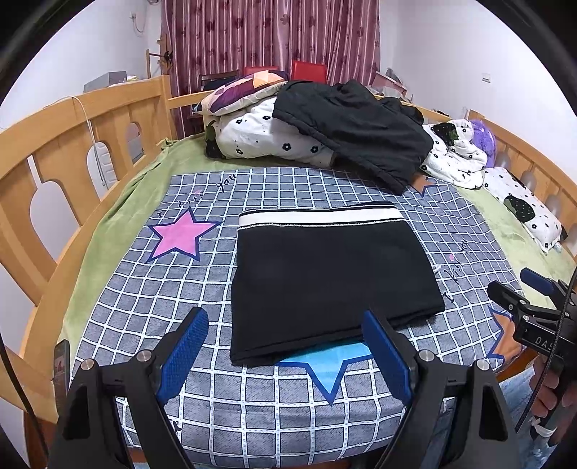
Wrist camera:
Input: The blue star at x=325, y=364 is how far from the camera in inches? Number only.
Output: 10.4
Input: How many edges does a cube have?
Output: 12 edges
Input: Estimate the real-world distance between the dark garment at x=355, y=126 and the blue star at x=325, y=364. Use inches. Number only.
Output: 24.4
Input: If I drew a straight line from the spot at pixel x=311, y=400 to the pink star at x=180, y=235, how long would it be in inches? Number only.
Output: 16.3
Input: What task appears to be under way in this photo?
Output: A dark garment seems to be being folded on a bed.
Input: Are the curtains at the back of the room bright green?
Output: No, the curtains are a dark reddish-purple.
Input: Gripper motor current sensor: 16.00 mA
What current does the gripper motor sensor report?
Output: 16.00 mA
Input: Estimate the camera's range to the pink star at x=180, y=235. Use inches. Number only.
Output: 17.9
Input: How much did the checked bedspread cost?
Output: Can't tell from the photo.
